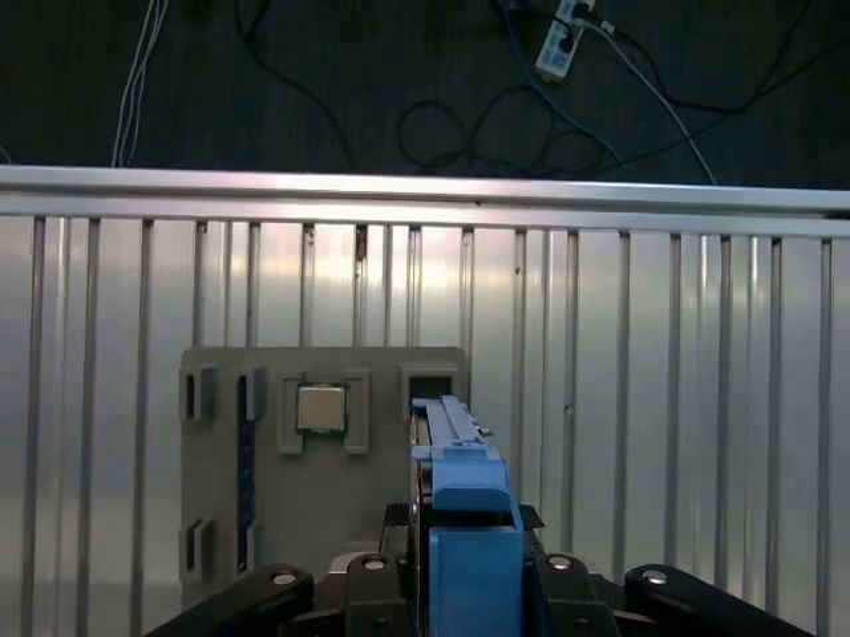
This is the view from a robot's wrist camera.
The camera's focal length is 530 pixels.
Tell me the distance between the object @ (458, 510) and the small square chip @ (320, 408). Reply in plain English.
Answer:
~263 mm
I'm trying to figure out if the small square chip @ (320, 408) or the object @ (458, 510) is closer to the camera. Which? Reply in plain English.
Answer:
It looks like the object @ (458, 510) is nearer.
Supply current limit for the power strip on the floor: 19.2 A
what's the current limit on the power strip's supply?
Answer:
19.2 A
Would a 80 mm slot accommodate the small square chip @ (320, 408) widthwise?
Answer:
yes
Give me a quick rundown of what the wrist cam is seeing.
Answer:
A black gripper at the bottom edge is holding a blue part over a grey plate with raised holders, one of which has a small square piece in it. The plate sits on a ribbed metal surface. Past the edge of that surface is a dark floor with loose cables and a power strip.
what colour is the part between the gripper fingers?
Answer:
It's blue.
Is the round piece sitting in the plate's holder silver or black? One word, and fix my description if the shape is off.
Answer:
Square
